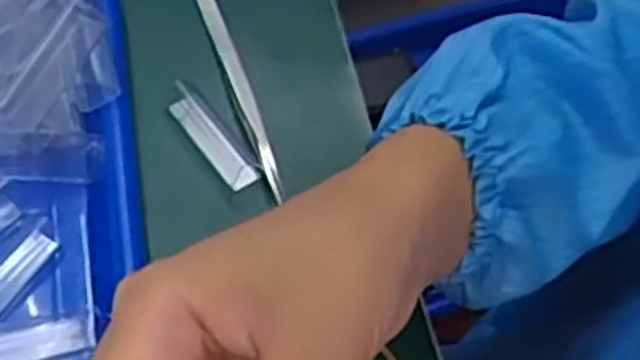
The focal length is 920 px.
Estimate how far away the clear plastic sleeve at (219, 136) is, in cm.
40.5
